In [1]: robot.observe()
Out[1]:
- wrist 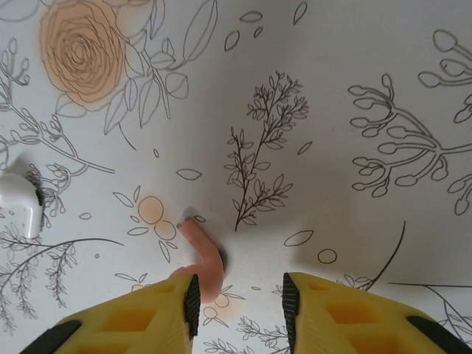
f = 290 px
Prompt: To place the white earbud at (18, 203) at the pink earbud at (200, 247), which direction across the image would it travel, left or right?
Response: right

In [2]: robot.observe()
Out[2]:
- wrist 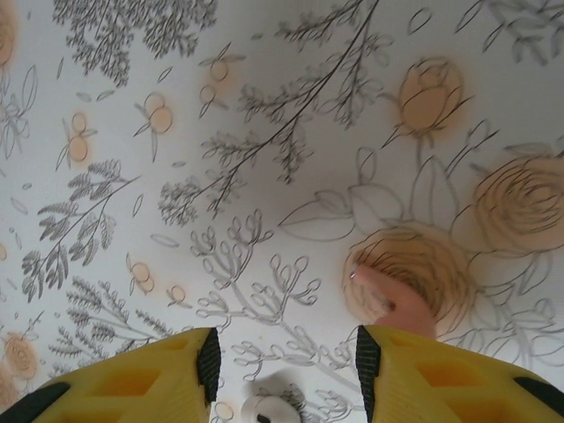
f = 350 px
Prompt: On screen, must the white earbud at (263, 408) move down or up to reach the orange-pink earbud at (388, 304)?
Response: up

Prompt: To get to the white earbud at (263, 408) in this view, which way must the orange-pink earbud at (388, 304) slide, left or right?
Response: left

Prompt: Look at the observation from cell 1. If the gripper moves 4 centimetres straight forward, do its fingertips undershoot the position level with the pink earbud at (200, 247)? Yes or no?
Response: No.

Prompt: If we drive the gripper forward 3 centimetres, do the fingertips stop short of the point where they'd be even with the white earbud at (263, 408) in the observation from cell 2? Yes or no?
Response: No.

